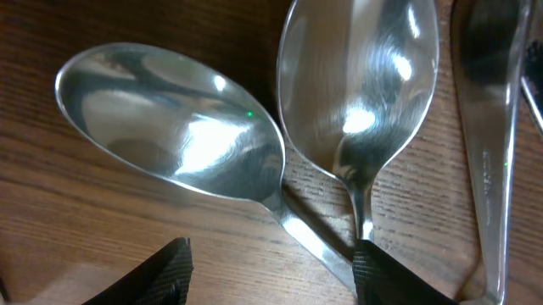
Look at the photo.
Prompt: A caption banner slides in from one edge of the photo. From which edge, bottom or top, must it come to cover the spoon at (155, 107) before the thin metal utensil at (489, 24)?
Response: Bottom.

Prompt: Which direction, right or left from the camera's perspective, does the thin metal utensil at (489, 24) travel if someone pushes it directly away from the spoon at (155, 107)?
Response: Right.

Prompt: If x runs from the photo's left edge rightward, is the spoon at (155, 107)'s x minus the thin metal utensil at (489, 24)'s x negative?
Response: Yes.

